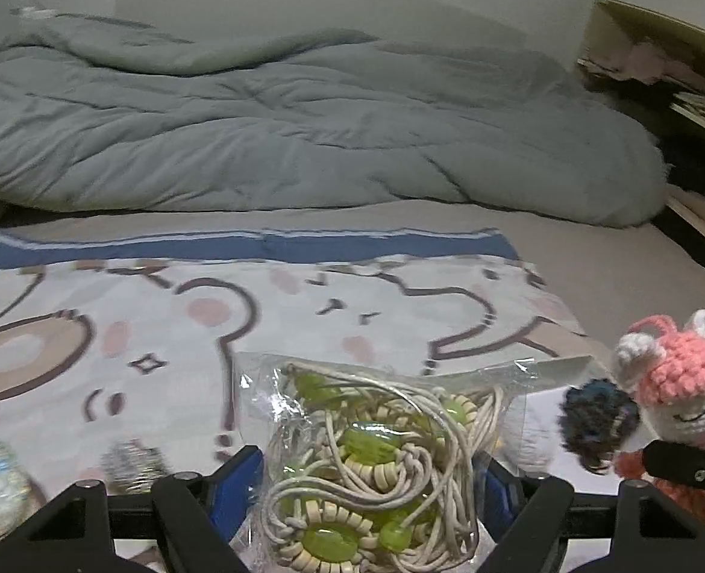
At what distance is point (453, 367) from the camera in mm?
481

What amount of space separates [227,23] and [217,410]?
1.000 metres

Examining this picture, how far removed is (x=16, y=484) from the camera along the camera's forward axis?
25.7 cm

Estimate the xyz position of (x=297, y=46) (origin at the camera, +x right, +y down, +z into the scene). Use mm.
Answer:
(-129, -568, 943)

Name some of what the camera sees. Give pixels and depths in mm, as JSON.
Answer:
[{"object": "cartoon-bear blanket", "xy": [81, 332], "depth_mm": 410}, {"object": "grey duvet", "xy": [244, 122], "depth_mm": 734}, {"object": "doll", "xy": [678, 387], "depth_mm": 153}]

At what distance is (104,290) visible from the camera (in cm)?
45.9

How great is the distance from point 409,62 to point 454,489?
1.055 metres

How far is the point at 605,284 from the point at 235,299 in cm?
64.7

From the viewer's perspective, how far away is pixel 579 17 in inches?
47.32

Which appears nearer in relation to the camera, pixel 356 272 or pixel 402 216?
pixel 356 272

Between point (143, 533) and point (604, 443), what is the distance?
1.446 ft

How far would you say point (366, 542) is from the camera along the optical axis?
0.111 m

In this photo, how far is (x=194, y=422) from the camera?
14.38 inches

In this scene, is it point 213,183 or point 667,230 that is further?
point 667,230

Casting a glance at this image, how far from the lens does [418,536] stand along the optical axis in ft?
0.367

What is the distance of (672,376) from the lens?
156 mm

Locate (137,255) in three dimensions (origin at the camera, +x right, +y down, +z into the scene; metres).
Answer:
(-0.271, -0.046, 0.524)

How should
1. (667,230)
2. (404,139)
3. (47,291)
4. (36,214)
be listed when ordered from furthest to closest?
(667,230), (404,139), (36,214), (47,291)
